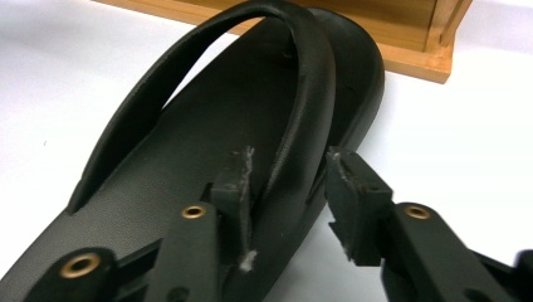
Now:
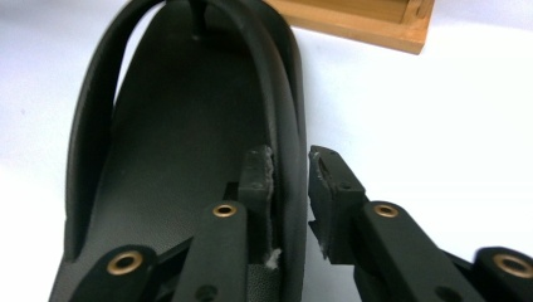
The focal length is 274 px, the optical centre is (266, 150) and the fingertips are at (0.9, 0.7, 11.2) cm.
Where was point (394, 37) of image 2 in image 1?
[418, 66]
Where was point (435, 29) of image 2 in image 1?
[459, 56]
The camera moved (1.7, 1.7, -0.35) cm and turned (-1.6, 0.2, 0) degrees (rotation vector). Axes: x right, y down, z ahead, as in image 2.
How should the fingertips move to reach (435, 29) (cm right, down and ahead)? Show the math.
Same point in image 1: (459, 56)
Lens distortion: small
With the camera's turn undone = (459, 56) rotated by (1.6, -0.2, 0) degrees = (460, 48)
Parallax in x = 460 − 435 = 25 px
Pixels from centre = 460 − 266 = 194 px
Depth = (focal length × move right − pixels from centre × move ahead) / parallax = (274 × 1.7 − 194 × (-0.35)) / 25 = (465.8 − (-67.9)) / 25 = 533.7 / 25 = 21.3 cm
Right of the camera ≈ 13.3 cm
Down from the camera ≈ -9.6 cm
Offset = (right, down, depth) − fingertips = (13.3, -9.6, 21.3) − (0.9, 0.7, 11.2) = (12.4, -10.3, 10.1) cm
Between the fingers? no
